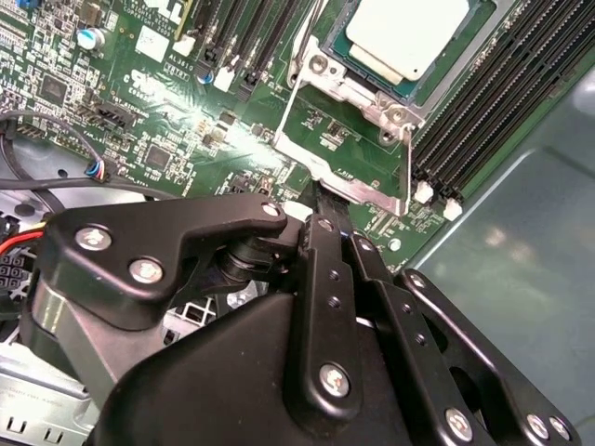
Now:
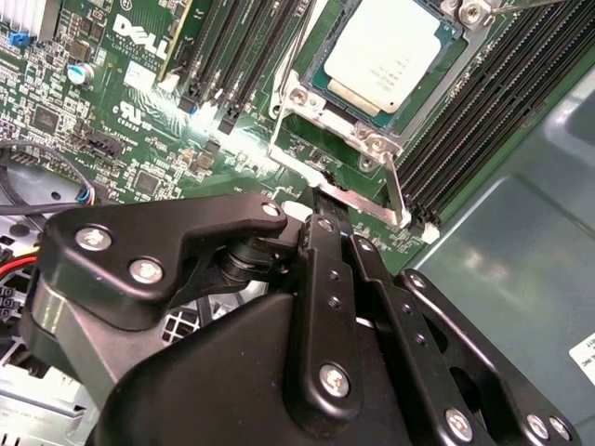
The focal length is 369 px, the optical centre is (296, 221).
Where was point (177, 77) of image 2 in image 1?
[192, 40]
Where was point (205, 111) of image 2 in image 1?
[221, 78]
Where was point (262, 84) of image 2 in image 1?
[280, 51]
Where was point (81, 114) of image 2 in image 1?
[90, 84]
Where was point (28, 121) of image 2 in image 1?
[35, 91]
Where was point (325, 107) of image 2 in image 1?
[346, 75]
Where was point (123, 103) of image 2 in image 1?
[134, 72]
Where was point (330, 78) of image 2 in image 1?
[352, 43]
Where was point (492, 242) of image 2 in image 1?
[519, 217]
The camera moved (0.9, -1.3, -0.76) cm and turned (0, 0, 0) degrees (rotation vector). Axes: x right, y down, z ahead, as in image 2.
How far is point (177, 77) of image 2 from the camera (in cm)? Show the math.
In image 1: (192, 40)
Lens distortion: small
With the camera's turn undone = (192, 40) rotated by (0, 0, 0) degrees = (192, 40)
Disparity in y = 40 - 77 = -37 px
Pixels from centre = 40 - 221 = -181 px
Depth = (focal length * move down - pixels from centre * move ahead) / disparity = (369 * (-1.3) - (-181) * (-0.76)) / (-37) = (-479.7 - 137.56) / (-37) = -617.26 / (-37) = 16.7 cm
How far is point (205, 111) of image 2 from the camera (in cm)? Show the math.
In image 1: (221, 78)
Lens distortion: small
With the camera's turn undone = (221, 78) rotated by (0, 0, 0) degrees = (221, 78)
Disparity in y = 78 - 111 = -33 px
Pixels from centre = 78 - 221 = -143 px
Depth = (focal length * move down - pixels from centre * move ahead) / disparity = (369 * (-1.3) - (-143) * (-0.76)) / (-33) = (-479.7 - 108.68) / (-33) = -588.38 / (-33) = 17.8 cm
